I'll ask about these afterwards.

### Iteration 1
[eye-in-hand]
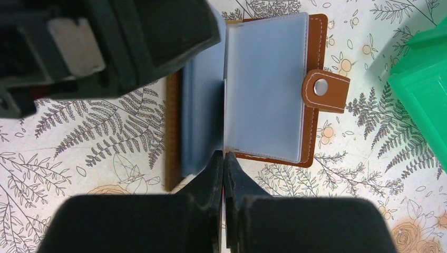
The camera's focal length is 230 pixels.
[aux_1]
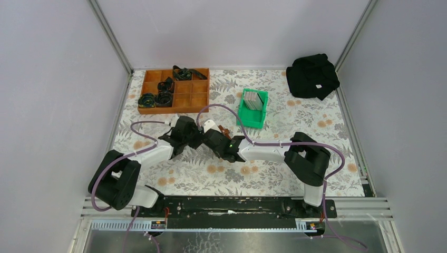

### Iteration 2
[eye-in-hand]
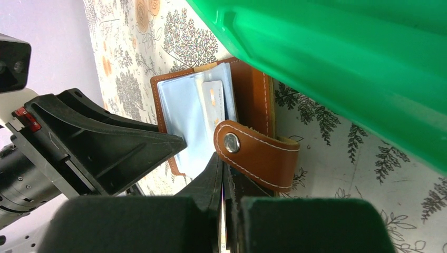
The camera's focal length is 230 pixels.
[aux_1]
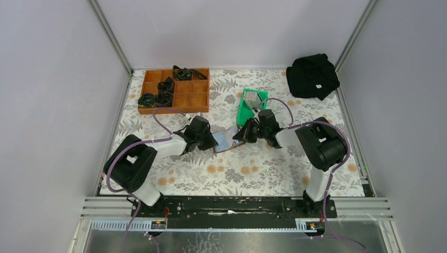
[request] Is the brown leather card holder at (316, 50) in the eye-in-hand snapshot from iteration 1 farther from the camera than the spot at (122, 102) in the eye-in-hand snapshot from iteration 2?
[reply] no
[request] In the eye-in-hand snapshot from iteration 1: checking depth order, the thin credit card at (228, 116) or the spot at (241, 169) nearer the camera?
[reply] the spot at (241, 169)
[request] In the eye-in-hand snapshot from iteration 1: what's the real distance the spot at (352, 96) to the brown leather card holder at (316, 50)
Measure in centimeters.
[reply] 9.2 cm
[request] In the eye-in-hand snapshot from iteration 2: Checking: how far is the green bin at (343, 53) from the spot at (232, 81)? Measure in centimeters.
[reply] 10.1 cm
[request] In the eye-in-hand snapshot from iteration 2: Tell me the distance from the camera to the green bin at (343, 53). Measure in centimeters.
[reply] 4.9 cm
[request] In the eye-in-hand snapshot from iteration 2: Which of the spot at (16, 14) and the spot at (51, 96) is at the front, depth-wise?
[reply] the spot at (51, 96)
